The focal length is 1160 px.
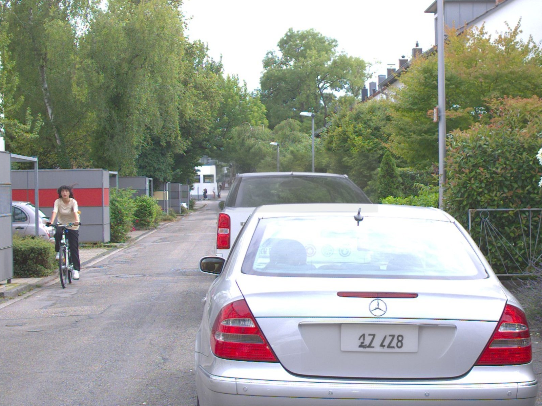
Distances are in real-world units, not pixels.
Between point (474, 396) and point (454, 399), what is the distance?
0.11 meters

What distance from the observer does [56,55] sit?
5062cm

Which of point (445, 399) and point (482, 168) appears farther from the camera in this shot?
point (482, 168)

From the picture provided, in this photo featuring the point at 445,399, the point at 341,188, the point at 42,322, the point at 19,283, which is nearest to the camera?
the point at 445,399

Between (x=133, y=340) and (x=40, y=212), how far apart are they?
1732cm

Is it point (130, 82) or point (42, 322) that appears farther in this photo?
point (130, 82)

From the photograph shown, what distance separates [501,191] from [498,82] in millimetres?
3790

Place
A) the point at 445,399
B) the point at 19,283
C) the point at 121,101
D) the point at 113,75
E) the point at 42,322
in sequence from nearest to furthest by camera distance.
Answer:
the point at 445,399, the point at 42,322, the point at 19,283, the point at 113,75, the point at 121,101

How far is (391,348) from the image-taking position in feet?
17.9

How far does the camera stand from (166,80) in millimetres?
50050

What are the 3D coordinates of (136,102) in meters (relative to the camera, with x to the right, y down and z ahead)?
(-5.93, -4.43, 51.24)

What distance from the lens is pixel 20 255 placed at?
2049 centimetres

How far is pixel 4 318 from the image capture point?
14.9 metres

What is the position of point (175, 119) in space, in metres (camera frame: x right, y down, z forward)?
(-4.29, -3.73, 52.22)

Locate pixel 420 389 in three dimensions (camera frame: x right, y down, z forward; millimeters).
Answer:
(708, 876, 5478)

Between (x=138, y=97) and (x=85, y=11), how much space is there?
459cm

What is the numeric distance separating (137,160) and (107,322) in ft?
135

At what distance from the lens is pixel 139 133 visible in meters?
49.7

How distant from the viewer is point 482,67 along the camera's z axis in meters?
18.6

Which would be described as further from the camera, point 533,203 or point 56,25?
point 56,25

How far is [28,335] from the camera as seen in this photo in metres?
12.8

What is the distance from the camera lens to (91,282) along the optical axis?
20.9 metres

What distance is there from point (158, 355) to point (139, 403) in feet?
7.97
